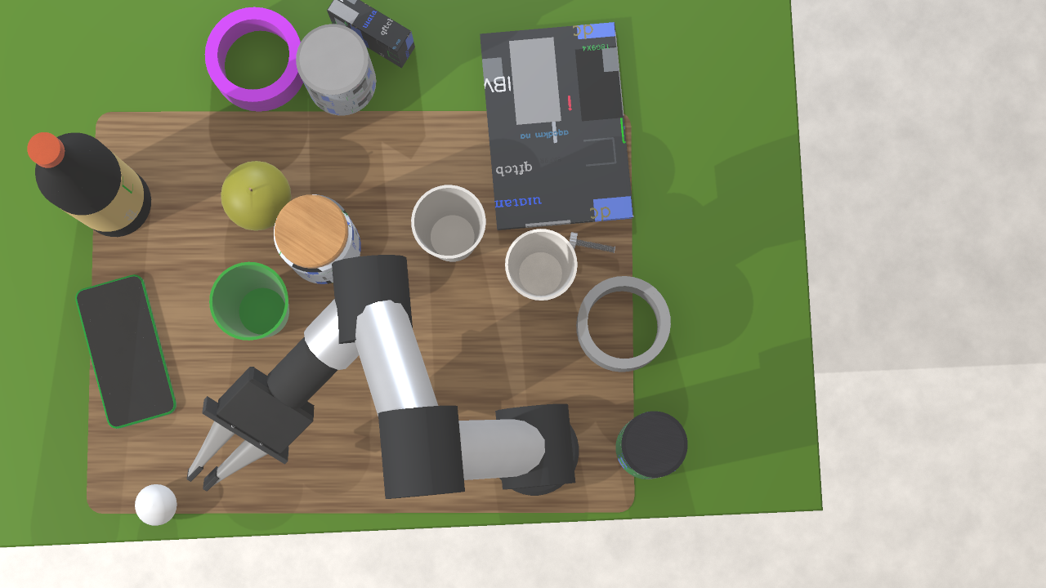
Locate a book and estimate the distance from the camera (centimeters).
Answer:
(556, 126), 198.4 centimeters

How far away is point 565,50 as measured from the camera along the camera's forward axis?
6.541ft

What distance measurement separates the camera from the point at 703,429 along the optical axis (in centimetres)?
195.8

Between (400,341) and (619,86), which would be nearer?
(400,341)

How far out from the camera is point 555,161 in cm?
198.0

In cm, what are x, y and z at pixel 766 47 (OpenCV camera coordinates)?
(26.4, -26.7, 200.5)

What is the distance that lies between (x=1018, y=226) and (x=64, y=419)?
1.507m

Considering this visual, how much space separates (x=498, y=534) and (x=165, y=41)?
3.380 ft

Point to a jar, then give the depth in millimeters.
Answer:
[315, 237], 1854 millimeters

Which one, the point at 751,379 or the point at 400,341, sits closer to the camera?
the point at 400,341

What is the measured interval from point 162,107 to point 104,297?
0.215m

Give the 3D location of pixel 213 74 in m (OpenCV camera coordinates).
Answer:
(-0.326, -0.231, 1.952)

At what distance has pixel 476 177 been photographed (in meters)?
1.988

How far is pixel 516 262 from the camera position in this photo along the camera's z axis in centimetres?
194.9

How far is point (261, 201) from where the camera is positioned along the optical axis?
75.56 inches

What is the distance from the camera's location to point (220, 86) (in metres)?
1.951

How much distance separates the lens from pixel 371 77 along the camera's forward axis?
1.944 meters

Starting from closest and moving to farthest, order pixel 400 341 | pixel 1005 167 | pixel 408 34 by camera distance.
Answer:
pixel 400 341
pixel 408 34
pixel 1005 167

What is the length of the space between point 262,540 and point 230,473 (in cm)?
92.9
